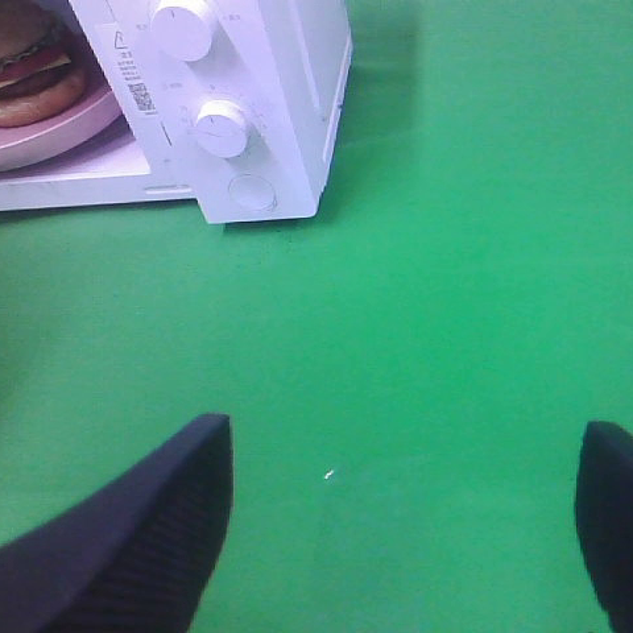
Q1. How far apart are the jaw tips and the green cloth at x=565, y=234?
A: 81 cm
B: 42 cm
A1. B: 42 cm

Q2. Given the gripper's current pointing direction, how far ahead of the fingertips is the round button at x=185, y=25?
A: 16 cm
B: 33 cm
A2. B: 33 cm

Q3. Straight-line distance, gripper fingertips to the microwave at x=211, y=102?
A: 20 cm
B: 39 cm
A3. B: 39 cm

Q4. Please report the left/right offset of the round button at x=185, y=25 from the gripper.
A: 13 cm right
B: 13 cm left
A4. B: 13 cm left

